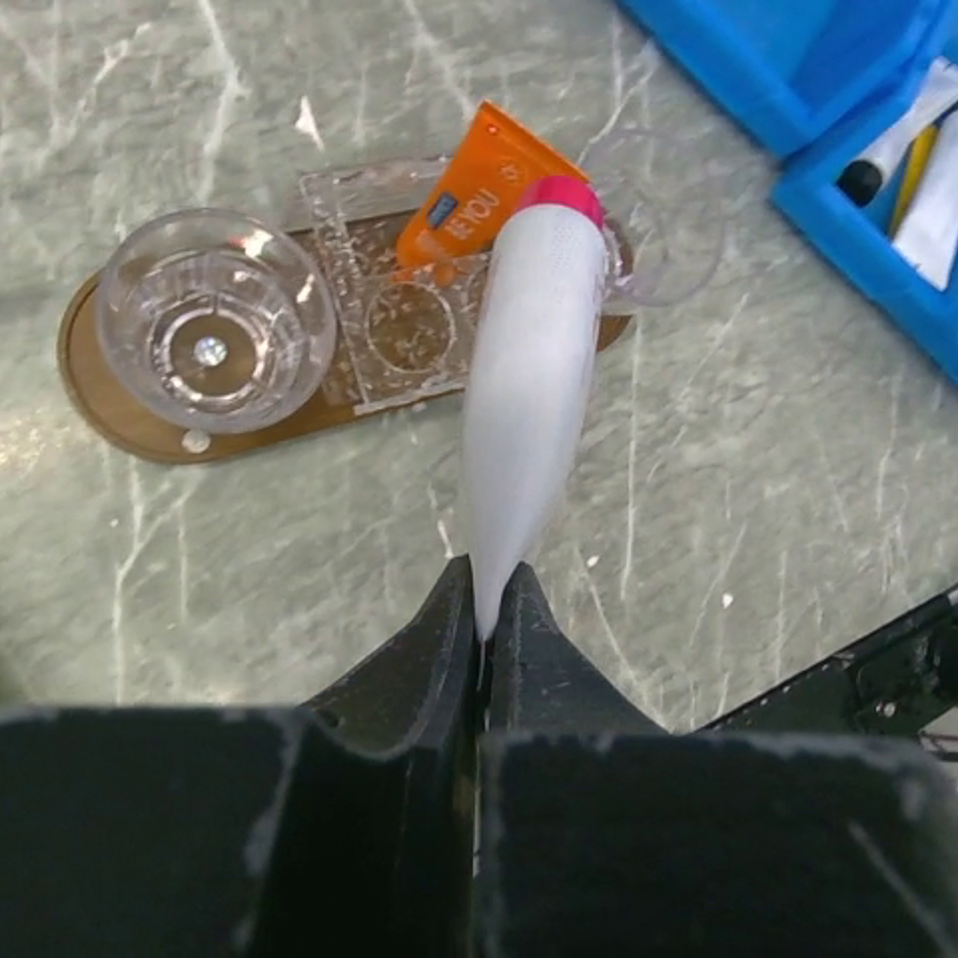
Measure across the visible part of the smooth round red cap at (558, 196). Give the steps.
True span ≈ 2.1 cm
Edges: (525, 189), (601, 205)
Apparent span = √((601 − 525)² + (205 − 189)²) = 78 px
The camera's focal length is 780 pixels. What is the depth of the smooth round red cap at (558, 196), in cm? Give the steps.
Depth = focal length × true span / apparent span = 780 × 2.1 / 78 = 21.0 cm
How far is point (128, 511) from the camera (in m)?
0.379
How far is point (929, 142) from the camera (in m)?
0.583
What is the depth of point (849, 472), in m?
0.571
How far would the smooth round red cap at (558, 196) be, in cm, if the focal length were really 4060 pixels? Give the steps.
Depth = focal length × true span / apparent span = 4060 × 2.1 / 78 = 109.3 cm
